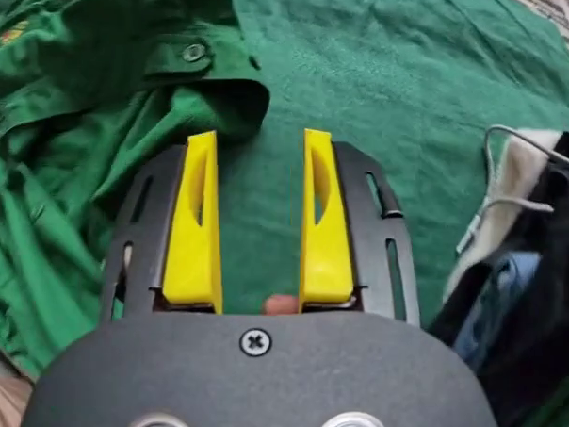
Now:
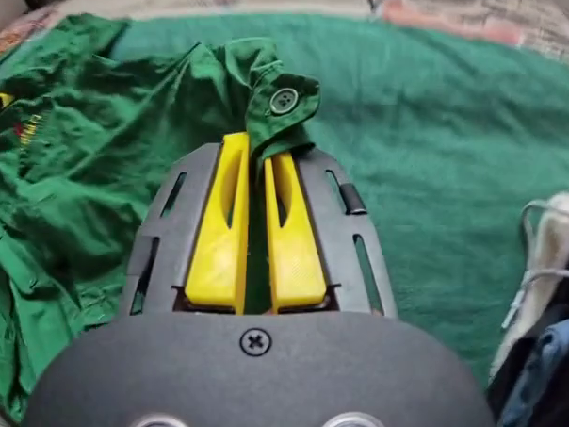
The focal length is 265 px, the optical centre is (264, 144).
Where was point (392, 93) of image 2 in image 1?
[363, 4]
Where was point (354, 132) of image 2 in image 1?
[321, 33]
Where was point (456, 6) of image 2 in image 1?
out of view
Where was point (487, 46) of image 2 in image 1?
out of view
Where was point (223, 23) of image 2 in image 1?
out of view
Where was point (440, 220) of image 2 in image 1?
[397, 123]
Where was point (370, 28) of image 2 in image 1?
out of view
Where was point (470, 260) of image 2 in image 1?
[425, 169]
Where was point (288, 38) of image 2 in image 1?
out of view
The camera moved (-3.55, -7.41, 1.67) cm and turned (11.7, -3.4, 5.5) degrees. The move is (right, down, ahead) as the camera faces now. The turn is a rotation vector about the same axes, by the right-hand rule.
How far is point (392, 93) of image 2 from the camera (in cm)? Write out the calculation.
In image 1: (363, 4)
Lens distortion: too large to triangulate
Depth: about 36.0 cm
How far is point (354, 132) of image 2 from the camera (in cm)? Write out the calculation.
In image 1: (321, 33)
Lens distortion: too large to triangulate
Depth: about 34.4 cm
